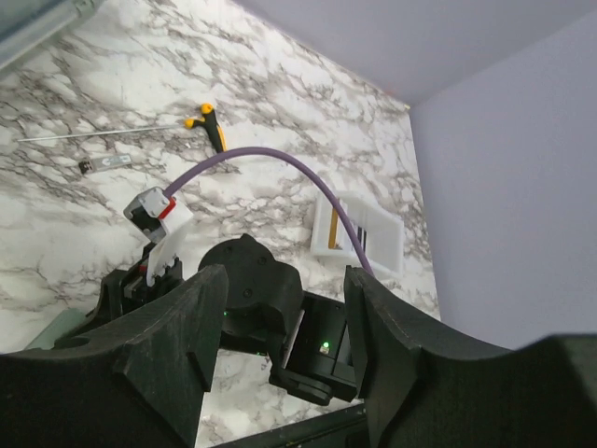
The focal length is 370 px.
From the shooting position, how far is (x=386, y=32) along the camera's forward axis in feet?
2.486

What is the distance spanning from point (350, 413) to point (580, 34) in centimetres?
88.0

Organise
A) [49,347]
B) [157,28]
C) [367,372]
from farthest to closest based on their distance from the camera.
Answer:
[157,28], [49,347], [367,372]

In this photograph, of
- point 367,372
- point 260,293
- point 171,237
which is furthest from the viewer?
point 171,237

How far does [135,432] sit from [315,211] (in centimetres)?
60.2

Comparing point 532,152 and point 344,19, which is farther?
point 532,152

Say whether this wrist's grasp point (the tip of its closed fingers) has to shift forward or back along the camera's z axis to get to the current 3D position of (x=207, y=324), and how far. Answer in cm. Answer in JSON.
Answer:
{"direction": "back", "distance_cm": 2.7}

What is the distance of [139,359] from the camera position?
7.2 cm

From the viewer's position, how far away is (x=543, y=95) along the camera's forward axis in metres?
0.790

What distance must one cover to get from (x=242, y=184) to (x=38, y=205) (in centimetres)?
26.8

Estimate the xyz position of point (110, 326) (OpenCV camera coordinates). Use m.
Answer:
(-0.045, 0.023, 0.085)

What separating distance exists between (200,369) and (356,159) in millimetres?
723

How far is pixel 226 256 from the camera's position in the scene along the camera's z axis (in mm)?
268

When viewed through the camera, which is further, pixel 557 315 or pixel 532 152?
pixel 532 152

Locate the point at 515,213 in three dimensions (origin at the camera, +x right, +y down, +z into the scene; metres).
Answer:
(0.475, -0.034, 0.806)

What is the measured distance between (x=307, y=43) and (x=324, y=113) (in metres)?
0.160

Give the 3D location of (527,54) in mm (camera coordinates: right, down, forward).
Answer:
(515, -396, 823)

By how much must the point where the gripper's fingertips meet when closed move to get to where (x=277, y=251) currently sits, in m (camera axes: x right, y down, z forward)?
(-0.032, 0.018, 0.438)

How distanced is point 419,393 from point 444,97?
3.415 ft

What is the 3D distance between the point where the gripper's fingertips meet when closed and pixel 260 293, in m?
0.108

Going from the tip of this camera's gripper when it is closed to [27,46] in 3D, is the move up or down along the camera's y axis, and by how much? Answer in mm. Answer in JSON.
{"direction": "up", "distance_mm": 180}

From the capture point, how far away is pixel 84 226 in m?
0.409

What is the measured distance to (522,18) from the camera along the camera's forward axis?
0.742 m

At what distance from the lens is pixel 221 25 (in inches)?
24.37

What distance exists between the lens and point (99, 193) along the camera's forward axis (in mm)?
428

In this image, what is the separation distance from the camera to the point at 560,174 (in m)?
0.750

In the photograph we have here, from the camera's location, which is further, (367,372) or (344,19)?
(344,19)
